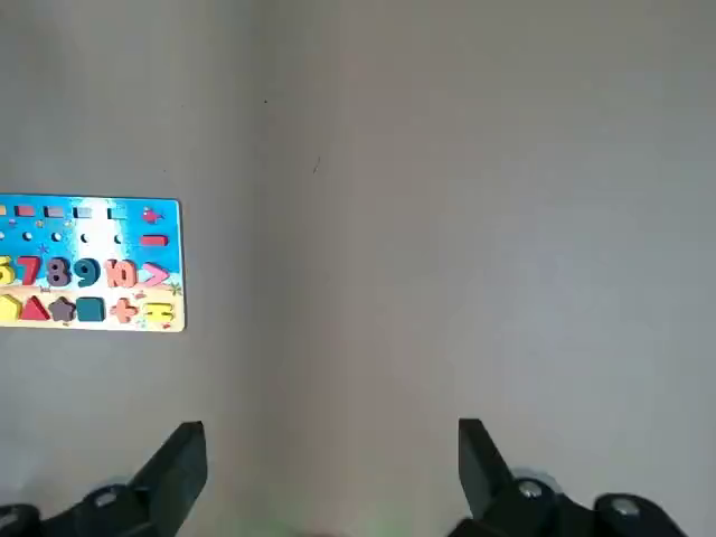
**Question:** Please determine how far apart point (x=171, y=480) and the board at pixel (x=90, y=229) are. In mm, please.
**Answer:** Around 554 mm.

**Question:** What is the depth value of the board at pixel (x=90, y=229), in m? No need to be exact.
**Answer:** Around 0.56 m.

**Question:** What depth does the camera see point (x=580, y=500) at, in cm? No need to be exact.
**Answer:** Around 62 cm.

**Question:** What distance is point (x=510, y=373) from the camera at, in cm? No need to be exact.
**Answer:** Around 59 cm.

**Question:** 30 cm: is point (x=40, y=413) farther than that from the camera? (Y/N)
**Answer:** Y.

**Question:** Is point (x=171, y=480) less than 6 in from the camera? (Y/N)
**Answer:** Y.

